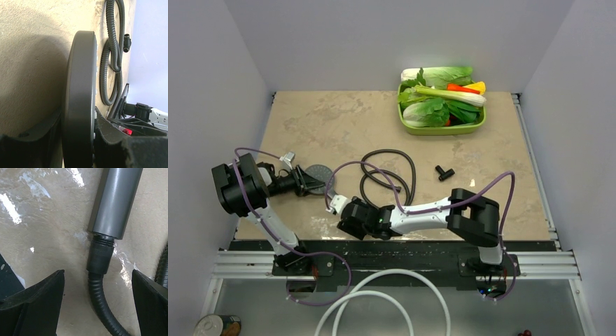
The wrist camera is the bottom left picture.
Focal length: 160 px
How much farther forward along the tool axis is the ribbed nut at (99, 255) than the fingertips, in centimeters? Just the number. 0.8
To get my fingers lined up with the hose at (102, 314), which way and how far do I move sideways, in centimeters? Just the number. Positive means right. 0.5
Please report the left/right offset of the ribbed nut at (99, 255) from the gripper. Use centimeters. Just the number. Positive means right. 0.2
